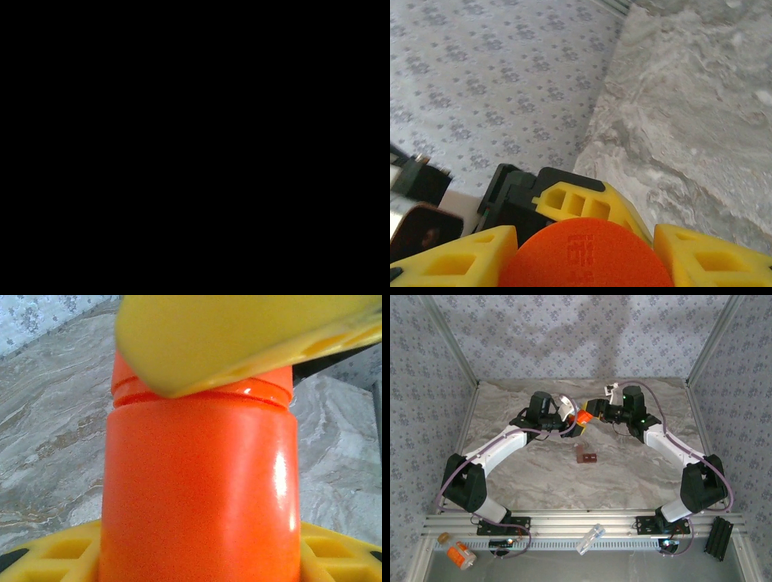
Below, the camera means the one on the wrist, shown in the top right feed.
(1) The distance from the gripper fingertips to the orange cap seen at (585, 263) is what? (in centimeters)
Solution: 2.3 cm.
